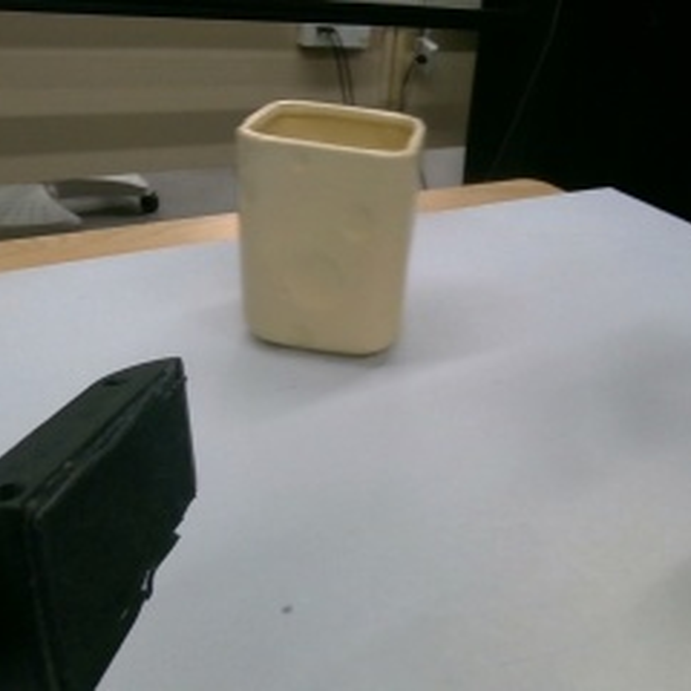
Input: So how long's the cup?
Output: 12.9 centimeters.
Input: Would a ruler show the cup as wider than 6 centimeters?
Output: Yes.
